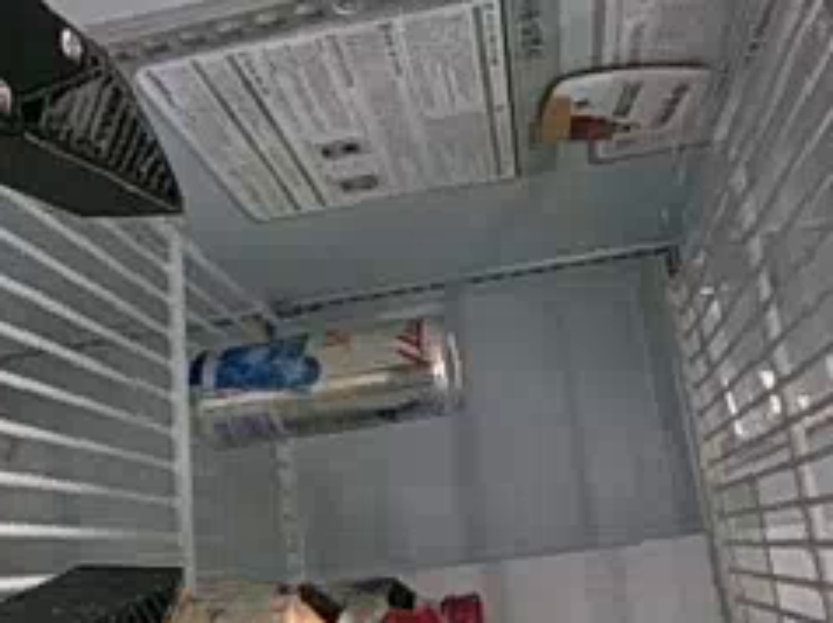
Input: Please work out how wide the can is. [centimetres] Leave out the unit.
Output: 4.9
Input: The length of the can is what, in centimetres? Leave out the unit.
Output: 13.0
